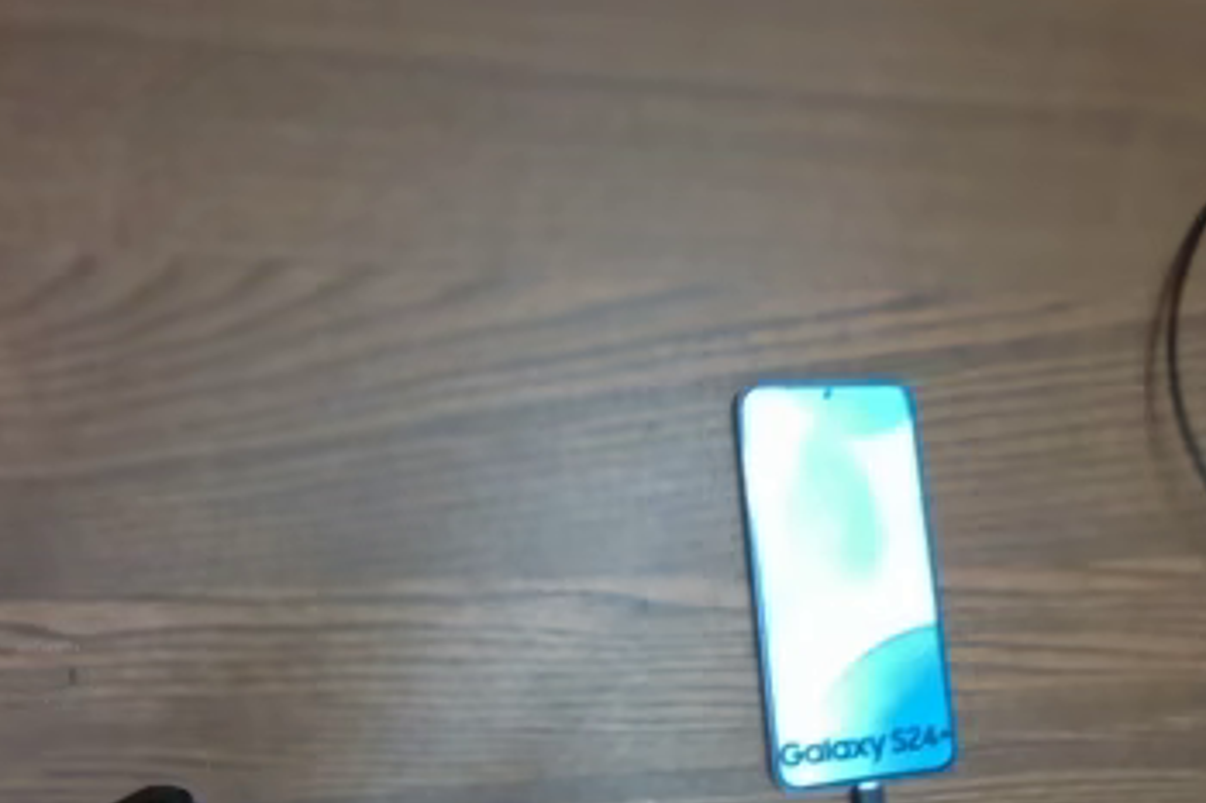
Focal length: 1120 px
How long do you think the phone is (inches)? Answer in a sentence.
It's 6.1 inches long.

Does the phone measure less than 4 inches from side to side?
Yes.

What's the range from the camera to the phone (inches)? Tell me briefly.
17.4 inches.

